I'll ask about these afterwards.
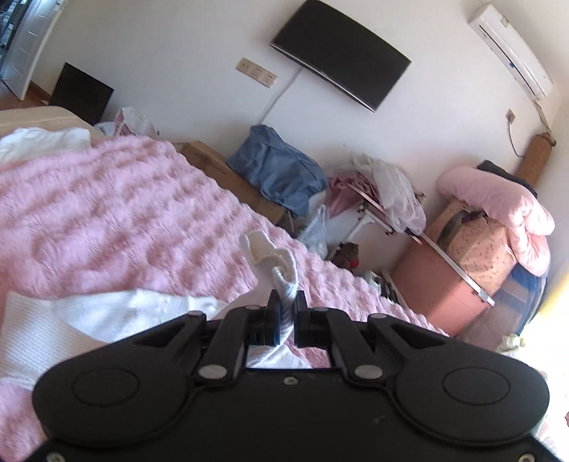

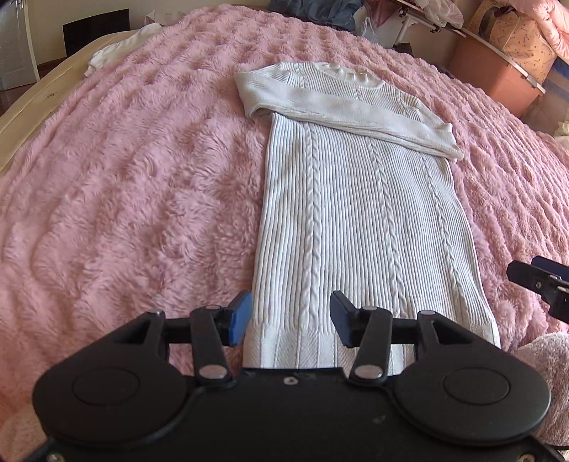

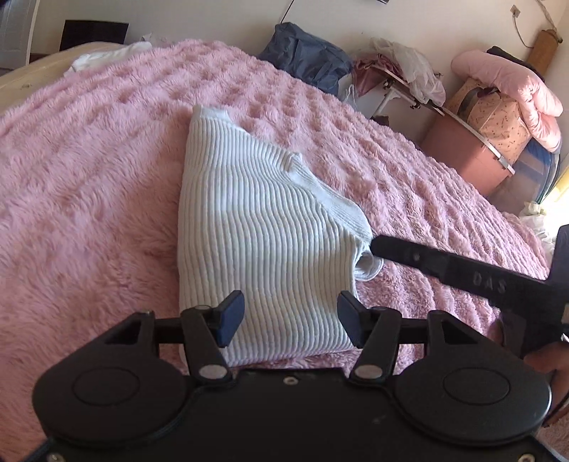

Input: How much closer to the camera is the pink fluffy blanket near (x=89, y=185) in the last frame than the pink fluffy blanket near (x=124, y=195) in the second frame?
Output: 0.05 metres.
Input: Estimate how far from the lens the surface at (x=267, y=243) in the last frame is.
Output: 0.21 metres.
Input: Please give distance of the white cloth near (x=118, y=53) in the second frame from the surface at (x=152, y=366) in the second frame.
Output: 0.84 metres.
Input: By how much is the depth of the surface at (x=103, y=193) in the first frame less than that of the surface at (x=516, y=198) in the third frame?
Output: 0.86 metres.
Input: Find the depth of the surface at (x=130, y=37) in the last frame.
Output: 1.25 metres.
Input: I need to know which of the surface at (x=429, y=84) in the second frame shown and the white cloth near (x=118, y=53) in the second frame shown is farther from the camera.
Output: The surface at (x=429, y=84) in the second frame shown.
